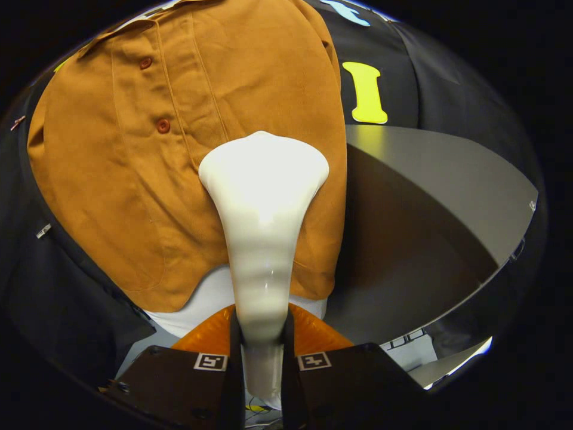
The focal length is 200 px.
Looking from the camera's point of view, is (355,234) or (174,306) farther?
(174,306)

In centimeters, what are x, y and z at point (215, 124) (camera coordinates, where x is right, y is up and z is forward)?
(-5.9, 9.2, 14.6)

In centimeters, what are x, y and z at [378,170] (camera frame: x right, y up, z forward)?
(7.3, 4.0, 13.9)

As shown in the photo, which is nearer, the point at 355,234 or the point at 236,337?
the point at 236,337

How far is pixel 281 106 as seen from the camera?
0.479 feet

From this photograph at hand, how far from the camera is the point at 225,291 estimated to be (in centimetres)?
24.0

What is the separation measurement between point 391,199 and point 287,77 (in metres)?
0.146

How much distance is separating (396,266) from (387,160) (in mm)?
96

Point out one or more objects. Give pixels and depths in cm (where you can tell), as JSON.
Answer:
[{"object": "orange-brown buttoned shirt", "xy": [163, 149], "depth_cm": 14.5}, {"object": "grey tabletop", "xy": [444, 179]}, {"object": "white garment steamer", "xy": [262, 239], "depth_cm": 11.7}]

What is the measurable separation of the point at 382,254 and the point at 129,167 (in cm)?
26.0

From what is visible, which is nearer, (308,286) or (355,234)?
(355,234)

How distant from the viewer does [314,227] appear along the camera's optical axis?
0.666ft

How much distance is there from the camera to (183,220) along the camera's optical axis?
0.180 m

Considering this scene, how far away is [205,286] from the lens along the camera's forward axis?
0.233 metres

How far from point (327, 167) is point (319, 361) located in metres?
0.162

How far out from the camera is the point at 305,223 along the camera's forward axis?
201mm

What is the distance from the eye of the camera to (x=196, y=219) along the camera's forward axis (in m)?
0.184

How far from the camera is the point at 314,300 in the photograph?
27.7 centimetres
